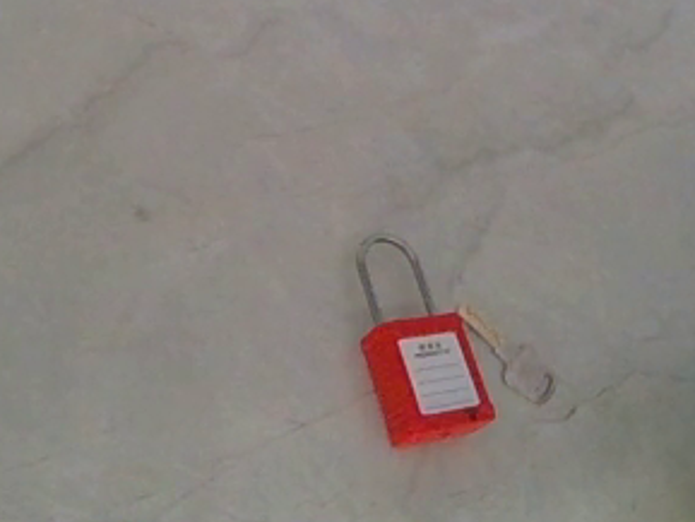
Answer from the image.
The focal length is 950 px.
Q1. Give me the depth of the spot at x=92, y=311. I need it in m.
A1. 0.351 meters

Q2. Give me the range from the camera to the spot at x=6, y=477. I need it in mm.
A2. 314 millimeters

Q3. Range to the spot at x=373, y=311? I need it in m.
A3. 0.402 meters

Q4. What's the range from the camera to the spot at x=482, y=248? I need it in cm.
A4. 44.4 centimeters

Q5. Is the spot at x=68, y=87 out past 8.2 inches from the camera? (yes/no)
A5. Yes

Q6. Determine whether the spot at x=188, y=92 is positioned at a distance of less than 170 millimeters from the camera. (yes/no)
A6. No

